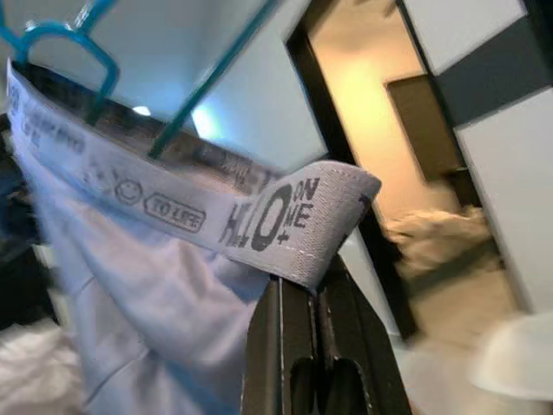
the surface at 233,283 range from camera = 4.6 in.
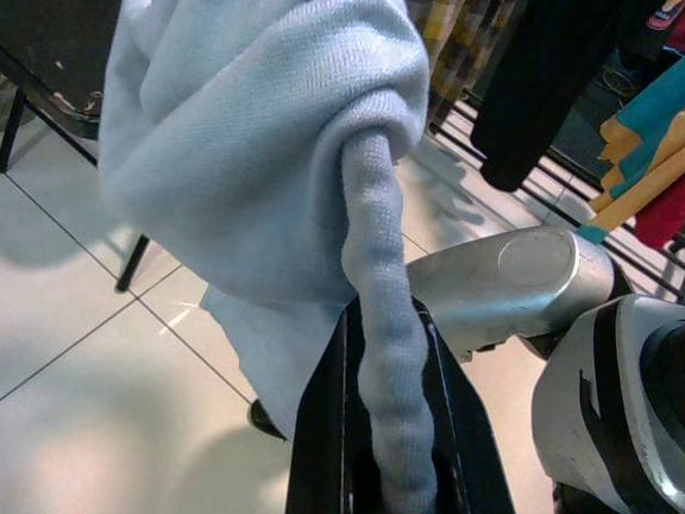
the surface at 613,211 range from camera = 41.8 in.
